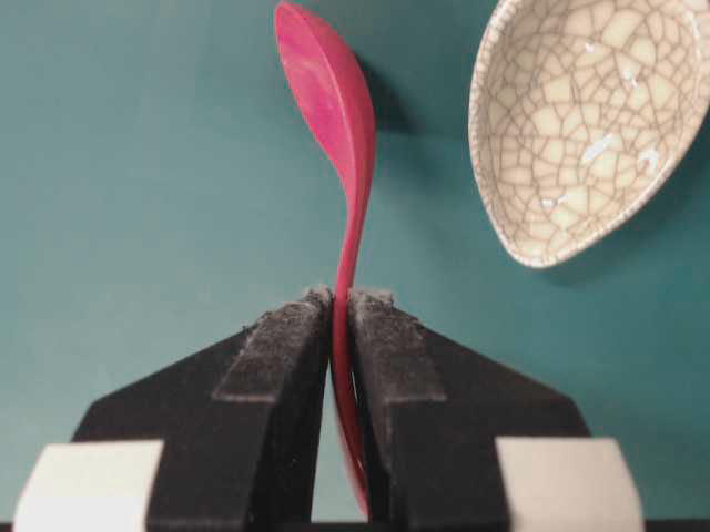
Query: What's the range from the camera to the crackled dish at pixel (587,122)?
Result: 21.1 centimeters
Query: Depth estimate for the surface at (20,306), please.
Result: 25.1 centimeters
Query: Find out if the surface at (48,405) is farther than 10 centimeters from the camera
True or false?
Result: True
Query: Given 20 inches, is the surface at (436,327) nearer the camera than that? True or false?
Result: True
